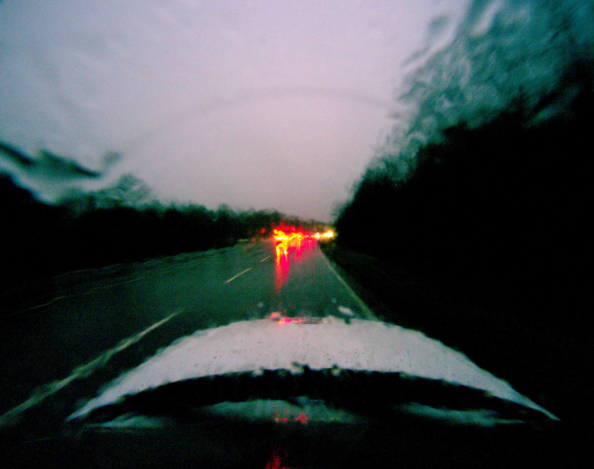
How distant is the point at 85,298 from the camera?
5.75 meters

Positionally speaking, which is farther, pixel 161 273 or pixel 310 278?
pixel 161 273

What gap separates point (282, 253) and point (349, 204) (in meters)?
12.7

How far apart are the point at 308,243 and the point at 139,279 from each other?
39.9 meters

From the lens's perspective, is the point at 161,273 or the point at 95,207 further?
the point at 95,207

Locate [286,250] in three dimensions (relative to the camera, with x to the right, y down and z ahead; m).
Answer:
(-2.28, 2.69, 35.33)

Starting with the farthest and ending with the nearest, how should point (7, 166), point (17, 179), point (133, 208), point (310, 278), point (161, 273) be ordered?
point (133, 208), point (7, 166), point (17, 179), point (161, 273), point (310, 278)

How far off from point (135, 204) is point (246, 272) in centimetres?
2687

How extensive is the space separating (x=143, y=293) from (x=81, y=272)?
658 centimetres

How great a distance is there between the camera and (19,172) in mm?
16051

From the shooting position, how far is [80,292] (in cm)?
631

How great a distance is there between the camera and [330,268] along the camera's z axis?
35.5ft

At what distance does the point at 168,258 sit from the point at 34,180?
39.3ft

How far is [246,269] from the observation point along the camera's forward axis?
9.89 metres

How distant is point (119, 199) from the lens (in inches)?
1095

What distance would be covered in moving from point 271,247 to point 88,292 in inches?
2729

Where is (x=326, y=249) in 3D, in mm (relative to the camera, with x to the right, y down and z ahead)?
(2800, 1737, 24367)

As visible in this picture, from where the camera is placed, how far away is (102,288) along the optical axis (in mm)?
6653

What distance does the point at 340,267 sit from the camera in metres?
11.3

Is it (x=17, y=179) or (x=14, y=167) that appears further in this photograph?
(x=14, y=167)

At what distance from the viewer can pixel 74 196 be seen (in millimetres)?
19120

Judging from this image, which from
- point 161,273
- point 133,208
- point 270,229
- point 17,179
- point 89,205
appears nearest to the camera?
point 161,273

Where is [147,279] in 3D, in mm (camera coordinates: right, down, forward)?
(-5759, 1694, 8302)
